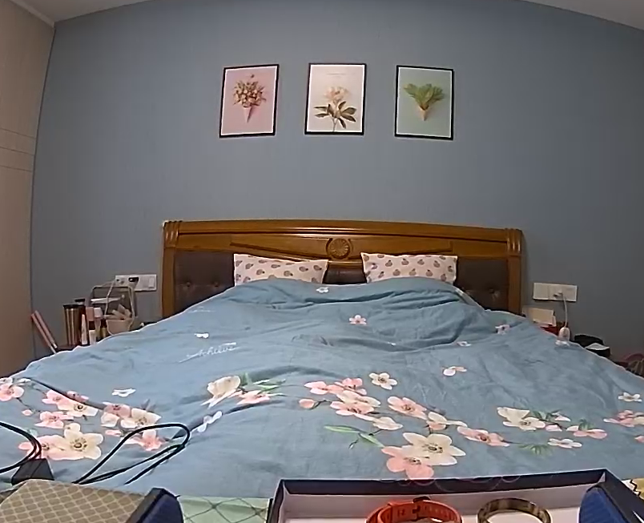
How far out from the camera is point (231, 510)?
371 mm

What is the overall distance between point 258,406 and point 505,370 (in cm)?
75.0

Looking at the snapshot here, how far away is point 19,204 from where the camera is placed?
2.49 m

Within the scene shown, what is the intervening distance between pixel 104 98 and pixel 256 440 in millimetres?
2583

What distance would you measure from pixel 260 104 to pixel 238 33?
47.4 centimetres

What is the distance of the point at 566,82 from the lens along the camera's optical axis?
7.825 ft

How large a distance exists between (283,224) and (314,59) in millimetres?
910

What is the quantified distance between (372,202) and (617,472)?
6.552 feet

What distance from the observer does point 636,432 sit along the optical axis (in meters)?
0.75

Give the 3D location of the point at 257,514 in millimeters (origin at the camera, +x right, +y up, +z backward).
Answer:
(-58, -206, -367)

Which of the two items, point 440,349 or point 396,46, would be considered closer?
point 440,349

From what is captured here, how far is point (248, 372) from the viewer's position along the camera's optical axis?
1.00 metres

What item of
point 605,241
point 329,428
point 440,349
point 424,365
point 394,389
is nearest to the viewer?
point 329,428

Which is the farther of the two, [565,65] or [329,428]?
[565,65]

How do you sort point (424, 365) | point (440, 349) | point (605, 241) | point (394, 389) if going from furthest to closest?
point (605, 241)
point (440, 349)
point (424, 365)
point (394, 389)

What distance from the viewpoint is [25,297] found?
2549mm

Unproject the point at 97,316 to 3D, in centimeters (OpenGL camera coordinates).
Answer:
(-117.9, -24.3, -238.3)

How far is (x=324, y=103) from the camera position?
2.48 m

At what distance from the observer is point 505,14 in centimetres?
241.0

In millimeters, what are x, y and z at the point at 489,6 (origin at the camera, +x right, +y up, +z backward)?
(874, 1484, -2417)

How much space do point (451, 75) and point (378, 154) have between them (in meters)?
0.59

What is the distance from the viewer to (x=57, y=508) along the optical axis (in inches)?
13.66

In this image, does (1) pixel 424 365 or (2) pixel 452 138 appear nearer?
(1) pixel 424 365
